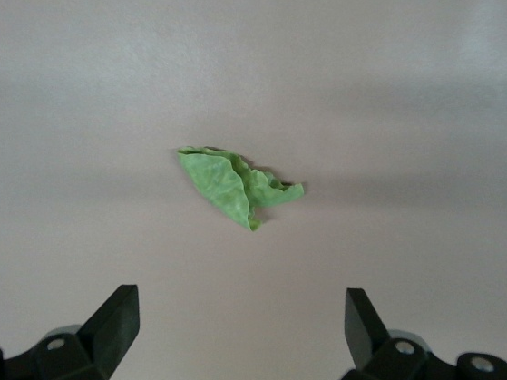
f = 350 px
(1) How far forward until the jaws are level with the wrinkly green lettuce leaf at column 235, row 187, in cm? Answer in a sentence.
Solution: In the gripper's forward direction, the gap from the tips to the wrinkly green lettuce leaf at column 235, row 187 measures 19.8 cm.
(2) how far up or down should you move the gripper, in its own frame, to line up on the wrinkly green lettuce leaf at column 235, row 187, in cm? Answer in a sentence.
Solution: For the arm to point straight at the wrinkly green lettuce leaf at column 235, row 187, its up/down shift in the gripper frame is 3.0 cm up.
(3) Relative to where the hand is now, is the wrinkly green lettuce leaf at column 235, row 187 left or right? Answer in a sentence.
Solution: With respect to the fingers, the wrinkly green lettuce leaf at column 235, row 187 is located on the left.
